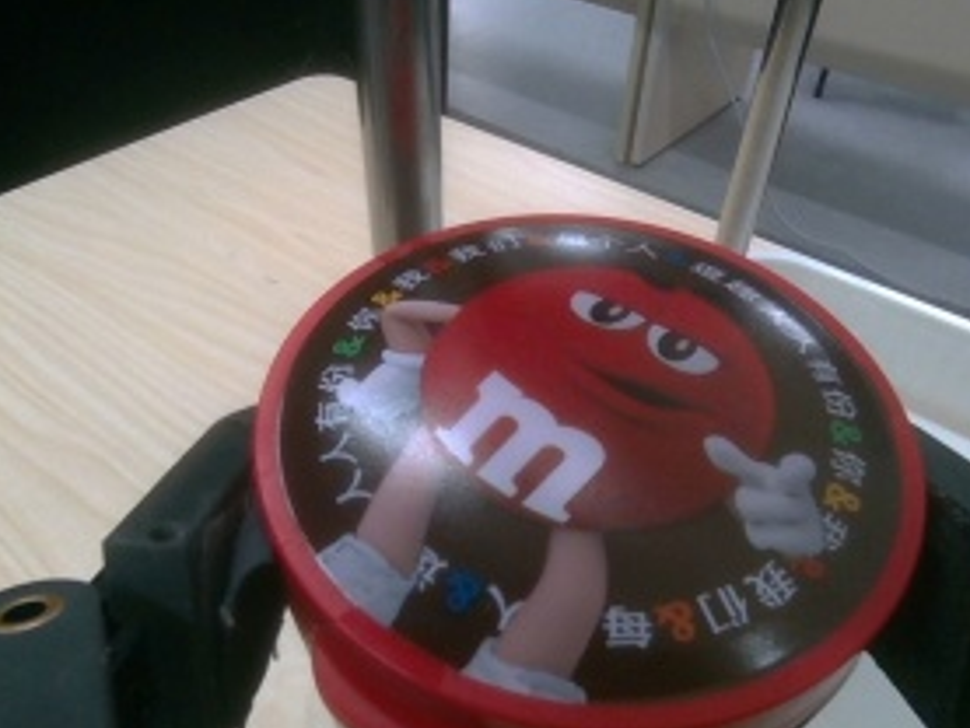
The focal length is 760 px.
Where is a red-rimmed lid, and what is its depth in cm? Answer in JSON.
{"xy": [590, 467], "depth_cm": 7.2}
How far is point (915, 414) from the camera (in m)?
0.295
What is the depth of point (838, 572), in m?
0.067
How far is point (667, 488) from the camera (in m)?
0.071
